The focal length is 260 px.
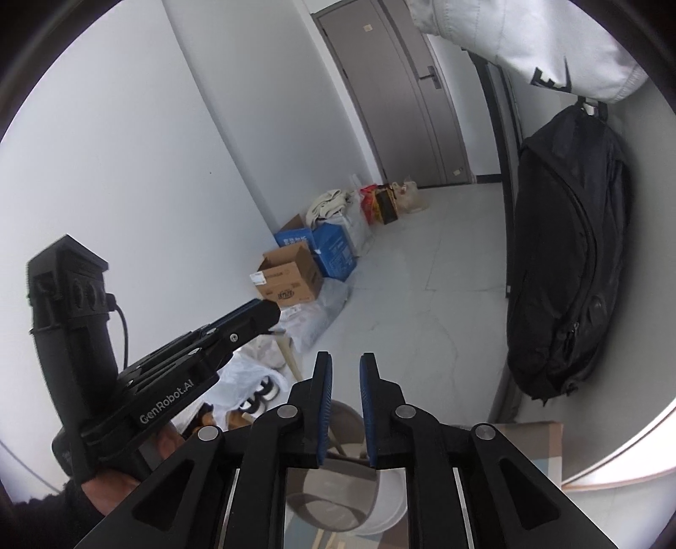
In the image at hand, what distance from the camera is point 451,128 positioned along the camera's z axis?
172.9 centimetres

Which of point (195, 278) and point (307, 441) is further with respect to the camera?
point (195, 278)

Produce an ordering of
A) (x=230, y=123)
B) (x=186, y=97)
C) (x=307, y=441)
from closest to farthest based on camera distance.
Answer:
(x=307, y=441) < (x=186, y=97) < (x=230, y=123)

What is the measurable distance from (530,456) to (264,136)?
1.668m

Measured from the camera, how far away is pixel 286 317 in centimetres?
117.8

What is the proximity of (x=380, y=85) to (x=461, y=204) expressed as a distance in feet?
4.125

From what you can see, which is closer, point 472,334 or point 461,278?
point 472,334

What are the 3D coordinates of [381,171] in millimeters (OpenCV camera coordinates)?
(347, -1174, 2308)

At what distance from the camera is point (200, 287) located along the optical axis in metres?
1.000

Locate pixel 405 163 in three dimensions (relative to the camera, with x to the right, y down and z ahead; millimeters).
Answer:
(559, -1207, 2169)

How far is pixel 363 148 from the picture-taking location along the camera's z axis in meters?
2.166

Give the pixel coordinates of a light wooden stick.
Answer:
(287, 350)

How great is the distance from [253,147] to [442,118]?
1.551 m

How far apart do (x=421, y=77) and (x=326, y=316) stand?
201.5 centimetres

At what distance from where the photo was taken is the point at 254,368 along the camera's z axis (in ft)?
3.089

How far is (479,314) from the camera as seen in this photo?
3.077ft

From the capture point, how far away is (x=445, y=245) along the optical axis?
4.571ft

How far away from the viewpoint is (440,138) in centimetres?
184.9
